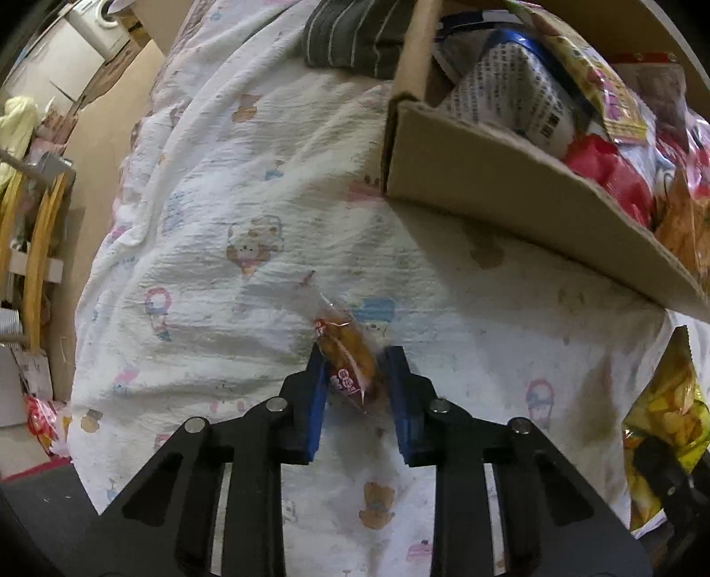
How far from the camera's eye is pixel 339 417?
10.9 centimetres

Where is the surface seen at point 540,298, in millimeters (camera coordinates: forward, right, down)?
(115, 92, 7)

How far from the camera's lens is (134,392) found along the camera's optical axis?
0.363 feet

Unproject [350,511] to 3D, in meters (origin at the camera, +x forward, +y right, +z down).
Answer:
(0.103, -0.003, 0.115)

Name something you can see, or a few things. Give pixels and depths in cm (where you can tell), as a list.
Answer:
- white printed sheet [212, 222]: 12.0 cm
- wooden rail [40, 231]
- box [510, 190]: 5.9 cm
- dark striped cloth [355, 35]
- yellow bag [665, 399]
- brown snack [344, 351]: 10.2 cm

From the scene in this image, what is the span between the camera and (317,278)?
0.373 feet

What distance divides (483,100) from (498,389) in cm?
12.6

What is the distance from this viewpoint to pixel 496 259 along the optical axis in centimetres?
11.7

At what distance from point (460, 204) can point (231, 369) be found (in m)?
0.120

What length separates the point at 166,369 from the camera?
0.113m

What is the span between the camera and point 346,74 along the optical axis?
0.137m

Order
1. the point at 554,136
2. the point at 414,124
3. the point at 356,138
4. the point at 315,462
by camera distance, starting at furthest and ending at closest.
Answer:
the point at 356,138
the point at 315,462
the point at 554,136
the point at 414,124

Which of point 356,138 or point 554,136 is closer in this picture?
point 554,136

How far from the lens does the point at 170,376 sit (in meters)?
0.113

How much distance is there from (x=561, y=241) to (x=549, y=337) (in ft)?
0.178

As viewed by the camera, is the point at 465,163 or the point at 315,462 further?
the point at 315,462

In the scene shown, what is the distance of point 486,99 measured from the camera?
80 mm
